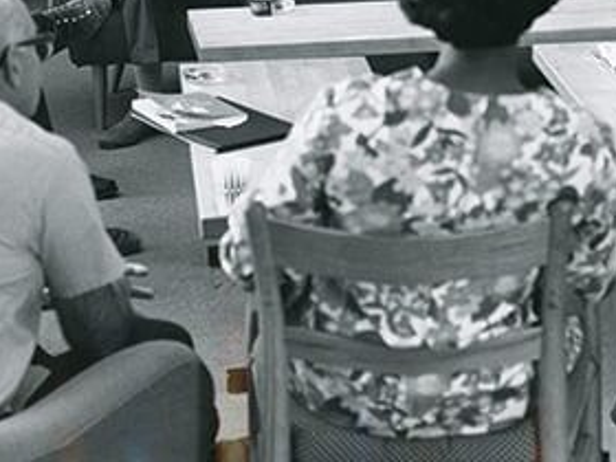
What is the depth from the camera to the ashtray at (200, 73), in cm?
462.5
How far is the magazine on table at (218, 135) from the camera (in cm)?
407.4
